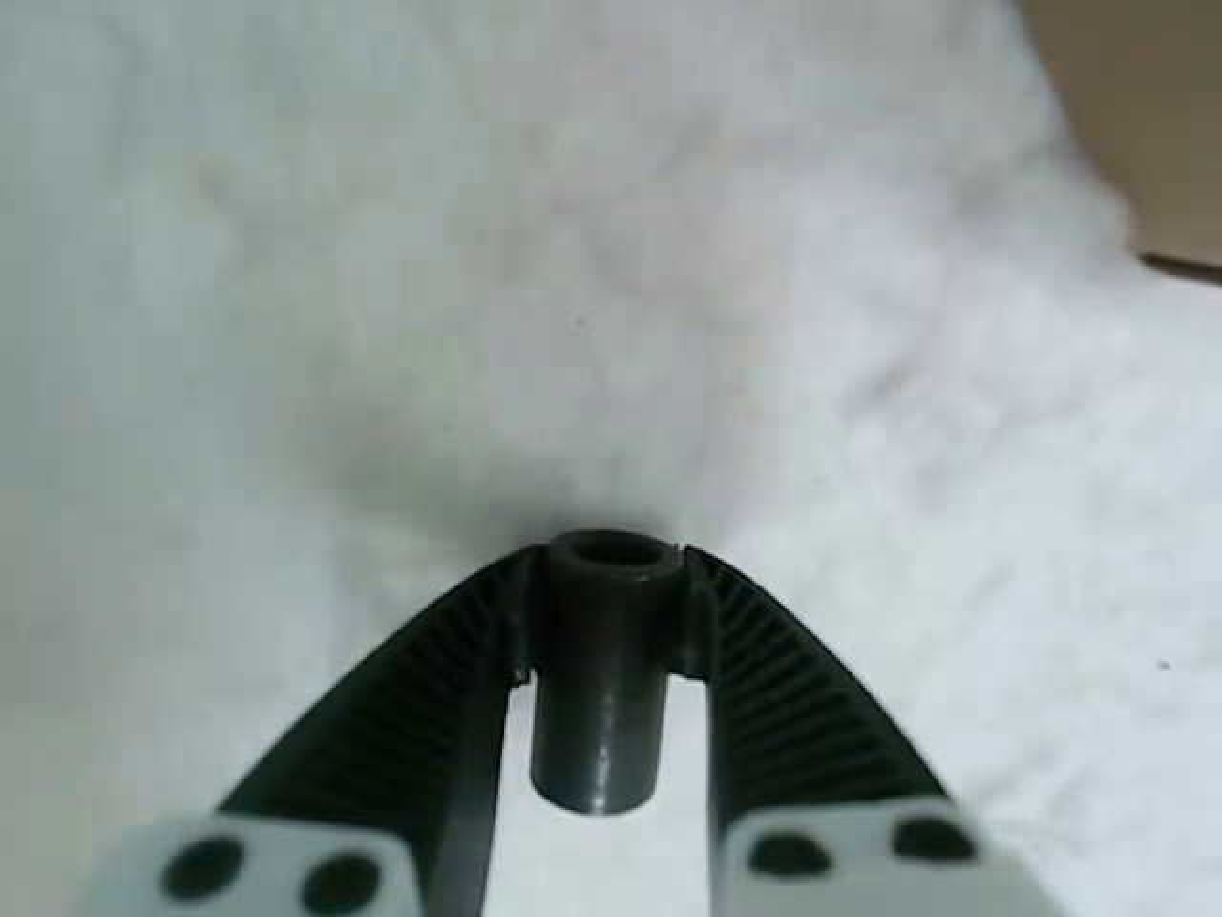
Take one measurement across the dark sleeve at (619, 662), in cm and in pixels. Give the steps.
Physical span ≈ 4.0 cm
Endpoints: (619, 532), (619, 814)
Span in the image = 814 − 532 = 282 px
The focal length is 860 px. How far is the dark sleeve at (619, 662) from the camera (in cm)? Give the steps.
Depth = focal length × physical span / span in the image = 860 × 4.0 / 282 = 12.2 cm
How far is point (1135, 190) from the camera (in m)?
0.116
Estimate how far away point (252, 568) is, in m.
0.127
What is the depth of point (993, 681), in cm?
14.3
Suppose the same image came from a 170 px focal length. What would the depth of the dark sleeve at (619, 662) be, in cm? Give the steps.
Depth = focal length × physical span / span in the image = 170 × 4.0 / 282 = 2.4 cm
